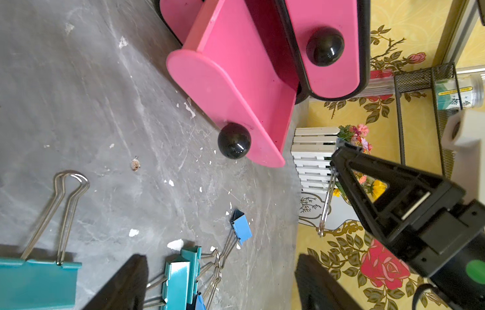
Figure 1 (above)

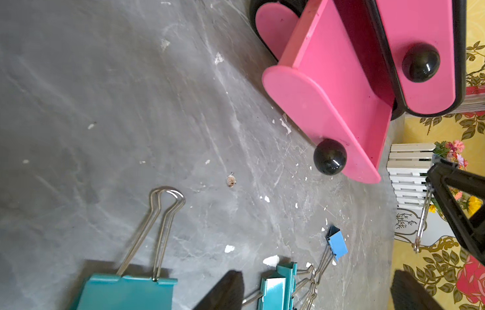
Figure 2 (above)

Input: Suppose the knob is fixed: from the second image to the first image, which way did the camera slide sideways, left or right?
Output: right
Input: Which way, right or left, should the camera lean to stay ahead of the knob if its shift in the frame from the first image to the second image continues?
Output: right
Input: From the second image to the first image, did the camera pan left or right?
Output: right
